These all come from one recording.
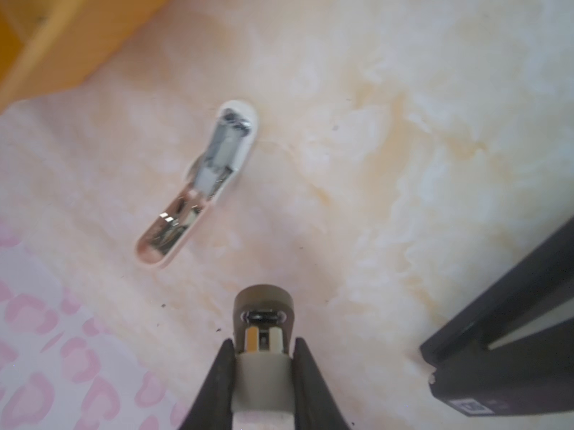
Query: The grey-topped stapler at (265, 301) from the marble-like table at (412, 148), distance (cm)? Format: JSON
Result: {"answer_cm": 10.3}
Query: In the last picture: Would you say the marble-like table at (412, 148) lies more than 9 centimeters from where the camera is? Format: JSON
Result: {"answer": true}
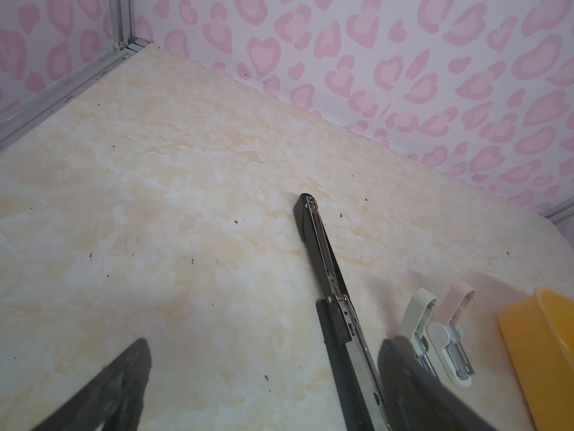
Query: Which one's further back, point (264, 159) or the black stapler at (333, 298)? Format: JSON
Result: {"answer": "point (264, 159)"}
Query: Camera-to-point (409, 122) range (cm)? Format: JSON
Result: {"answer_cm": 61.2}
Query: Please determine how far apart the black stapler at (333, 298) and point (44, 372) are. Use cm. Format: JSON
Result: {"answer_cm": 25.4}
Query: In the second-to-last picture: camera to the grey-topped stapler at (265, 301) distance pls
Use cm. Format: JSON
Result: {"answer_cm": 9.8}
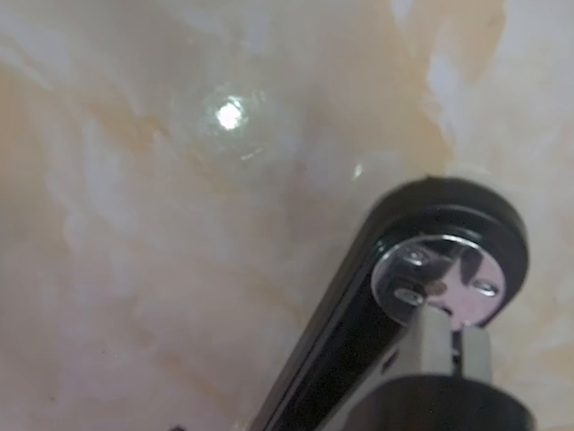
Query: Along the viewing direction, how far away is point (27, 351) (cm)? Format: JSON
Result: {"answer_cm": 17.5}
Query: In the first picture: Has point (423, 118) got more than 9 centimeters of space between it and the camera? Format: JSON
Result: {"answer": true}
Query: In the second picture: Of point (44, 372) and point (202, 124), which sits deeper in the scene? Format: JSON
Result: {"answer": "point (202, 124)"}
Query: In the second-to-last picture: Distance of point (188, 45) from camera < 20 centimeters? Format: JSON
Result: {"answer": false}
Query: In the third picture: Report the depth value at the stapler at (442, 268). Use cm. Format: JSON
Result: {"answer_cm": 9.9}
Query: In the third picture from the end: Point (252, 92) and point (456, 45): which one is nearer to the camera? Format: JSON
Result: {"answer": "point (456, 45)"}
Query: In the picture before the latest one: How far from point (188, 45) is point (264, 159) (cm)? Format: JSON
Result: {"answer_cm": 33.7}
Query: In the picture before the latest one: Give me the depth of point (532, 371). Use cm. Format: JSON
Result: {"answer_cm": 33.2}
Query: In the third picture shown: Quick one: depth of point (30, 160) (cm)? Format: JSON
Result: {"answer_cm": 11.7}
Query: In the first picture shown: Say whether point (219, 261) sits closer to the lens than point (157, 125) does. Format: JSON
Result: {"answer": false}
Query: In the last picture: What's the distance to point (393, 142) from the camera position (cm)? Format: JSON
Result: {"answer_cm": 9.3}
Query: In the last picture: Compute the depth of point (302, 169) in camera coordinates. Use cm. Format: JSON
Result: {"answer_cm": 10.2}
